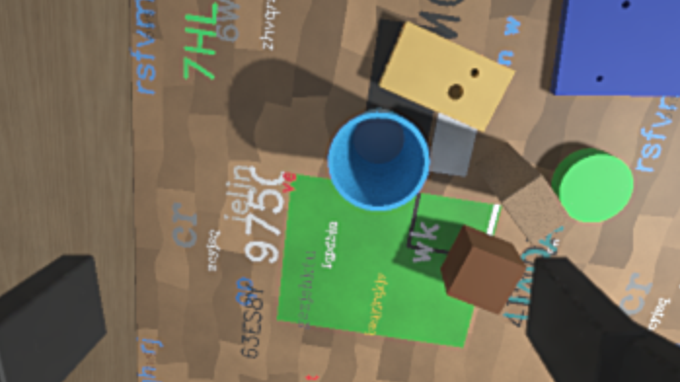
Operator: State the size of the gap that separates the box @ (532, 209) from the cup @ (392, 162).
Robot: 4.6 cm
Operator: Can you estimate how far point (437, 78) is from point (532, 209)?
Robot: 11.7 cm
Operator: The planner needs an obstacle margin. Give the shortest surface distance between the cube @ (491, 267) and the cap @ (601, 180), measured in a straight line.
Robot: 4.8 cm
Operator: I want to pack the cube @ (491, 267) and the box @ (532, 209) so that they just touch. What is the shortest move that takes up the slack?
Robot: 3.1 cm
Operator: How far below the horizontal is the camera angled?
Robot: 71°
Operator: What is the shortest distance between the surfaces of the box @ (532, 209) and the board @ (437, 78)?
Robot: 2.1 cm
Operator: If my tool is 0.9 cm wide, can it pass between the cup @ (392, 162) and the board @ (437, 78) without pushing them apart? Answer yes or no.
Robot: yes
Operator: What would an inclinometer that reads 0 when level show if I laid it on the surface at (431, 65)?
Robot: 0°
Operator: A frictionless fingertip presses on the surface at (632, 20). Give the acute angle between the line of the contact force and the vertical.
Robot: 1°
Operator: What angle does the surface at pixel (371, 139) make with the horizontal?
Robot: 0°
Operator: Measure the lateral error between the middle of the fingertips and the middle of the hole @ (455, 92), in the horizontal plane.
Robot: 7.1 cm
